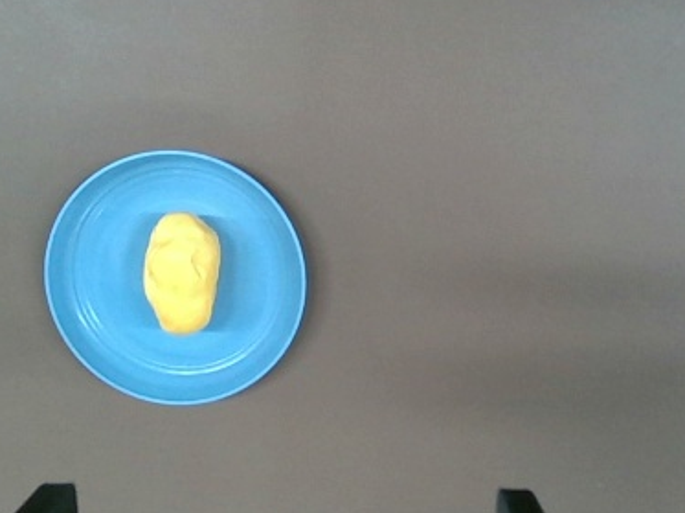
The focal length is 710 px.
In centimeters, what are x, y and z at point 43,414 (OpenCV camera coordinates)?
(-24.4, 12.9, 57.9)

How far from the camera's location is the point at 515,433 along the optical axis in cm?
57.6

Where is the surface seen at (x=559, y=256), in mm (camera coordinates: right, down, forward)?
(168, 0, 551)

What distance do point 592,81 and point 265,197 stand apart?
0.850ft

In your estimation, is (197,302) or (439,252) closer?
(197,302)

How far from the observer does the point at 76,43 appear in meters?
0.525

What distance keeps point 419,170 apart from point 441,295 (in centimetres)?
9.9

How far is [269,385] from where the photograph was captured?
1.874 feet

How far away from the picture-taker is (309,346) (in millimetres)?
566

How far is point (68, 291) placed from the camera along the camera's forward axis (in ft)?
1.795

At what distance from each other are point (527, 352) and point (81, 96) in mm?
397

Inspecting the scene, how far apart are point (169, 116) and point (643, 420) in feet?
1.456

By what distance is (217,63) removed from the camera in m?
0.528

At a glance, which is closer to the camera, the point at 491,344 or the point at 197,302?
the point at 197,302

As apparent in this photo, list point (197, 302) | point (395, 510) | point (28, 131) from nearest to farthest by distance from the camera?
point (197, 302) < point (28, 131) < point (395, 510)

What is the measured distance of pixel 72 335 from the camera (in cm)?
55.0

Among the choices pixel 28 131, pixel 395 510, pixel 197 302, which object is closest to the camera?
pixel 197 302

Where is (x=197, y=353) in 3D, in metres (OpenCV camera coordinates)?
(-0.114, 0.076, 0.558)

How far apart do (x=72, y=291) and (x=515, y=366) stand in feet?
1.153

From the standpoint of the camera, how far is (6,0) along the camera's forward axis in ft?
1.706

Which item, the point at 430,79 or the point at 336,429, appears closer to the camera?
the point at 430,79

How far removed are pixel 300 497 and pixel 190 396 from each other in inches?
5.00

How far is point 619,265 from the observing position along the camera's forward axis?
21.74 inches
